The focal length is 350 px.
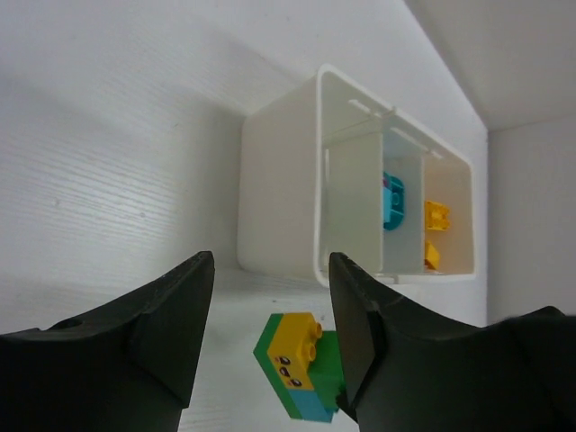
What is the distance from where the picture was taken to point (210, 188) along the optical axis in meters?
0.262

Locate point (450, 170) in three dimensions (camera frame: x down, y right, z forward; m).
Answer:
(-0.061, 0.196, 0.427)

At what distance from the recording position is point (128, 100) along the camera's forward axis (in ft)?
0.729

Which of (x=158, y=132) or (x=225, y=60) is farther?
(x=225, y=60)

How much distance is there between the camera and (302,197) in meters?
0.223

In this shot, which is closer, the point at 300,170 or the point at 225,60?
the point at 300,170

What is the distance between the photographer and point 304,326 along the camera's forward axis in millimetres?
207

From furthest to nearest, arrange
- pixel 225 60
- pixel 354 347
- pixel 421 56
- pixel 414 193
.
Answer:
1. pixel 421 56
2. pixel 414 193
3. pixel 225 60
4. pixel 354 347

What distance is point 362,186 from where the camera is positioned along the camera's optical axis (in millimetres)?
326

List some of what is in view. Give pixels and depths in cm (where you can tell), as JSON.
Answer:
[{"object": "white tray", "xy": [279, 207], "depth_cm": 24.2}, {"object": "cyan brick", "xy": [392, 200]}]

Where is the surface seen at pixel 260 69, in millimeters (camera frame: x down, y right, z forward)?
(-132, -26, 307)

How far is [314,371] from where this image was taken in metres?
0.195

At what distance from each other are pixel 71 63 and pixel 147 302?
0.592 feet

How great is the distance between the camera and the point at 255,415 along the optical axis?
0.279 meters

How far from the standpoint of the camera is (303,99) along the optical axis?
225mm

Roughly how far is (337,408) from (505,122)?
882 millimetres

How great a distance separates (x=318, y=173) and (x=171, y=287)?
13.1 cm

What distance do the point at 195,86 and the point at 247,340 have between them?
0.649 feet
